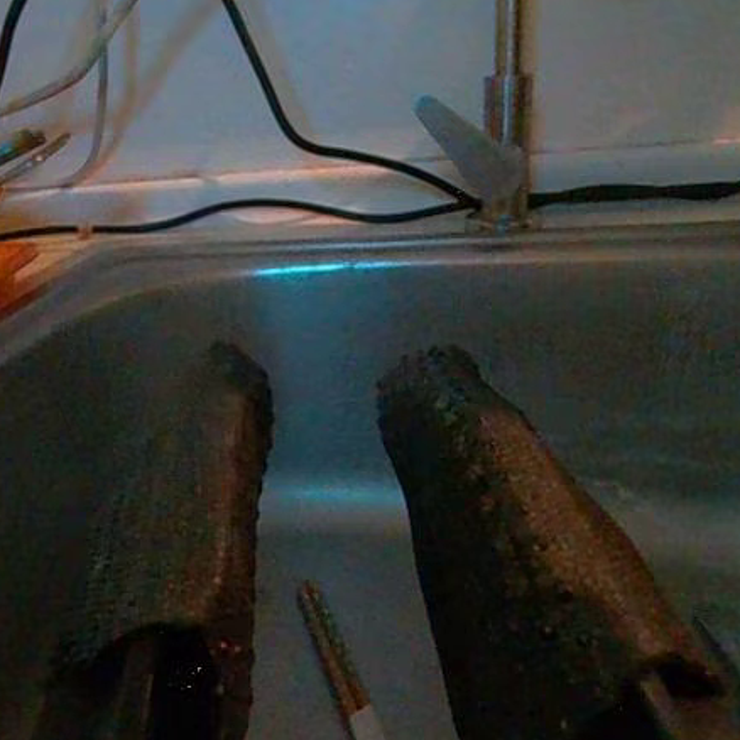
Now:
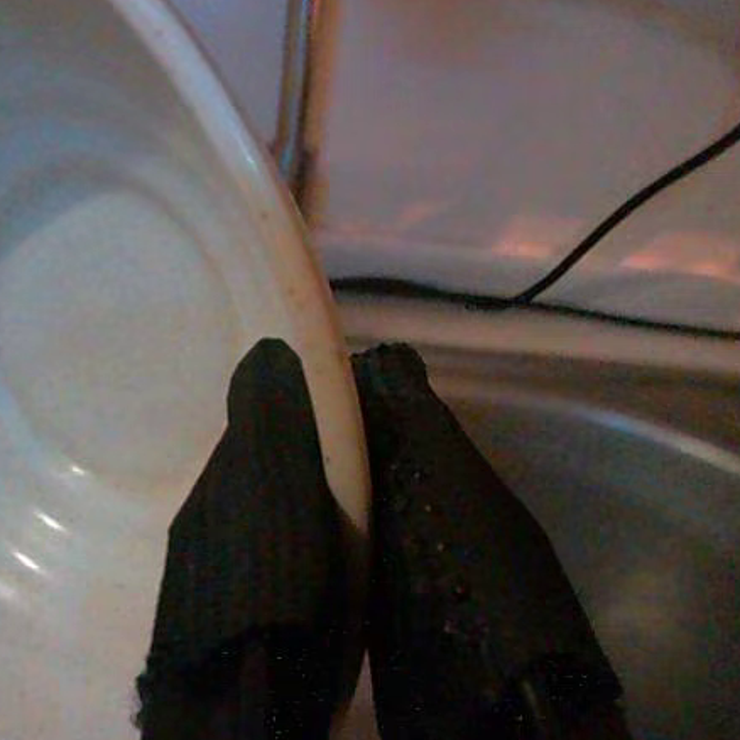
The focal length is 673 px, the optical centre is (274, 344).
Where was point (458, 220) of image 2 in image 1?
[671, 121]
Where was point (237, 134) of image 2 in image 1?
moved
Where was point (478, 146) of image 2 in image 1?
[685, 47]
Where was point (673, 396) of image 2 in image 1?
out of view
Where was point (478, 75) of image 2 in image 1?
out of view
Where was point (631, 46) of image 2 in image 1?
out of view
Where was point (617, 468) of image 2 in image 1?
out of view
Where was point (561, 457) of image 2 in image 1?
out of view
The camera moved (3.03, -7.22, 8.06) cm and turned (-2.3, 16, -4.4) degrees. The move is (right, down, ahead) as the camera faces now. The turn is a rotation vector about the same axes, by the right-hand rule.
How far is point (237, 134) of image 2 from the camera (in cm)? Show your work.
Same point in image 1: it moved, so can't triangulate
Depth by eye: about 6.1 cm
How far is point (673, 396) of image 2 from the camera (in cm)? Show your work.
Same point in image 1: out of view, so can't triangulate
Depth by eye: about 32.9 cm
